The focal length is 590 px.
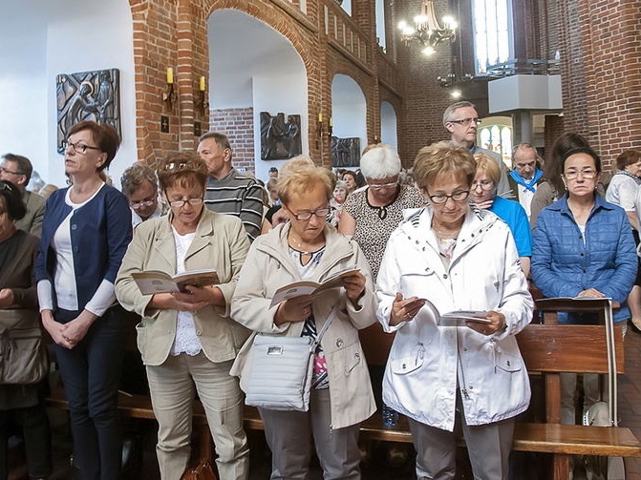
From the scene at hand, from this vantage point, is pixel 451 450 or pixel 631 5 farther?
pixel 631 5

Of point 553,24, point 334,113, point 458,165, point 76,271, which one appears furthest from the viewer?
point 553,24

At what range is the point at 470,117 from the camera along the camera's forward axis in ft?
12.7

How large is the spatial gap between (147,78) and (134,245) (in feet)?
11.5

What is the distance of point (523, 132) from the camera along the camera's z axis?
18.1 m

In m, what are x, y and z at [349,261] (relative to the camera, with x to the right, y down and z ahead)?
(0.11, 0.08, 2.25)

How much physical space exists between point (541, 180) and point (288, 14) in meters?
5.19

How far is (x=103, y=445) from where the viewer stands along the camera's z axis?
264cm

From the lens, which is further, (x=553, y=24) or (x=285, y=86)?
(x=553, y=24)

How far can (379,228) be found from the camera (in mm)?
3064

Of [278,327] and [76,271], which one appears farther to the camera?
[76,271]

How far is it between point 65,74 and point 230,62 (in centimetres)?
429

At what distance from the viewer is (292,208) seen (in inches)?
88.4

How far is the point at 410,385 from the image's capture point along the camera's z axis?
2.15 meters

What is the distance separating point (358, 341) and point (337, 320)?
0.13 metres

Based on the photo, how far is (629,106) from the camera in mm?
7309

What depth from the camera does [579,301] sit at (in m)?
2.57

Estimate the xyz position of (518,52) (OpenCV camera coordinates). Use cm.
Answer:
(656, -625, 1965)

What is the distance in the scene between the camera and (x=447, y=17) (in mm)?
13641

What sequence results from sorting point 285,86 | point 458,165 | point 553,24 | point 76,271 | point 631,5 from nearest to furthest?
1. point 458,165
2. point 76,271
3. point 631,5
4. point 285,86
5. point 553,24

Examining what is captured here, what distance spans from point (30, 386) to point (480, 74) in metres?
18.8

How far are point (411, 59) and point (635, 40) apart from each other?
1183cm

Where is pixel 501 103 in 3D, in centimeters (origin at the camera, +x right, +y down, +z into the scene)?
(545, -413, 1788)
